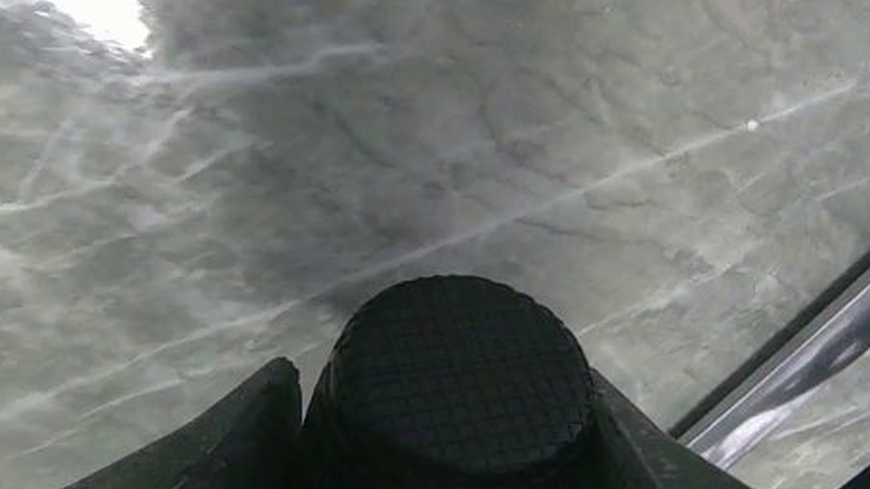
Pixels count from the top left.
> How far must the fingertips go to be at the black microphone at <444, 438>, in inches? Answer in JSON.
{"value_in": 1.8}
